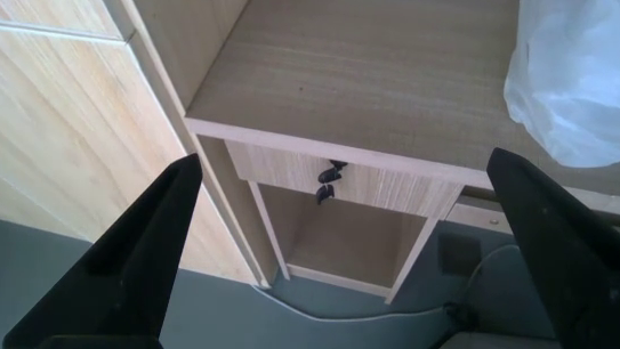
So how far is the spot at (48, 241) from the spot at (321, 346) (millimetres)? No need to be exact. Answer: 930 mm.
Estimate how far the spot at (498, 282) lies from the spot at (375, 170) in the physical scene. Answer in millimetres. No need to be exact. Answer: 785 mm.
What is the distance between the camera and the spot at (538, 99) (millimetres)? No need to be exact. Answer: 333 mm.
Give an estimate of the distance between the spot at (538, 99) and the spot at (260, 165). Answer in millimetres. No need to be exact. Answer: 326 mm.
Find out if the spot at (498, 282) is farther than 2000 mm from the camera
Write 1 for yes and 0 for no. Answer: 0
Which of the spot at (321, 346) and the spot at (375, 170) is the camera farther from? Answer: The spot at (321, 346).
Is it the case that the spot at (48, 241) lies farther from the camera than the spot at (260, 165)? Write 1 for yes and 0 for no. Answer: 1
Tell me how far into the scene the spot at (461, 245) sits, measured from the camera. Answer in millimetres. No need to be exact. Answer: 1069 mm.
